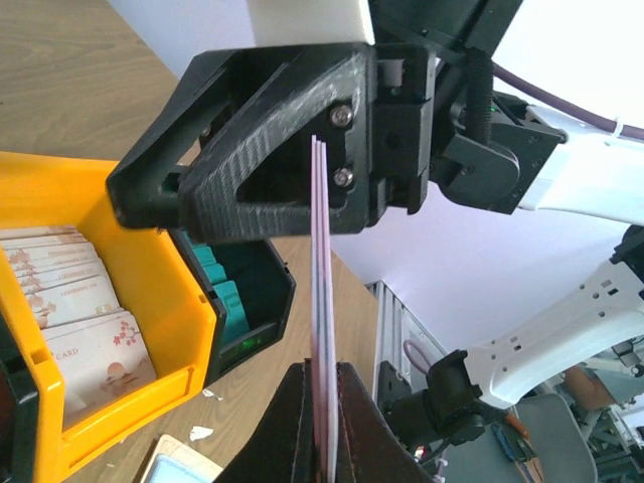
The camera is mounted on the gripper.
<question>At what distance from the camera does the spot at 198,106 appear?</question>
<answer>12 centimetres</answer>
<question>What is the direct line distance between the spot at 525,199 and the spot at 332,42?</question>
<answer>18 centimetres</answer>
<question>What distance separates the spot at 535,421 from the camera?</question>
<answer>96 centimetres</answer>
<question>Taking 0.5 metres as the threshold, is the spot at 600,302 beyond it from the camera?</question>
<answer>nope</answer>
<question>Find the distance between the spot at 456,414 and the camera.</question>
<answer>45 centimetres</answer>
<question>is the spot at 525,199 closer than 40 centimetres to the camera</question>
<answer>yep</answer>
